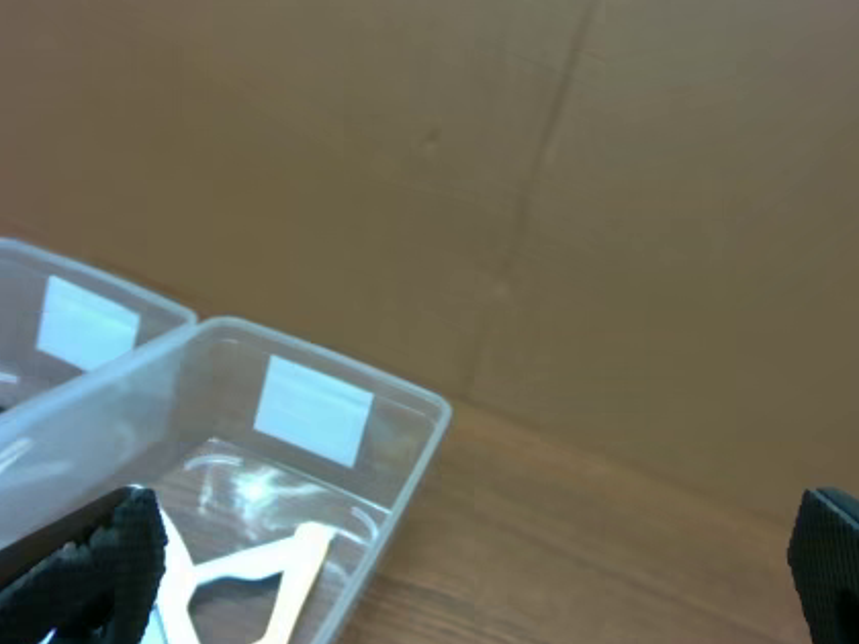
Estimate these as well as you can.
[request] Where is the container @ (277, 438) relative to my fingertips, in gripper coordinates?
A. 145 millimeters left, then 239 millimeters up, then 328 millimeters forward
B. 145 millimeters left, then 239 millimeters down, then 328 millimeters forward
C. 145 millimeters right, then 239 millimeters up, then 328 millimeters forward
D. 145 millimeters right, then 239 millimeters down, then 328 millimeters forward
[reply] B
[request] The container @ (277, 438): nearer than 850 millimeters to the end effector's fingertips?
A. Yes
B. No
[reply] A
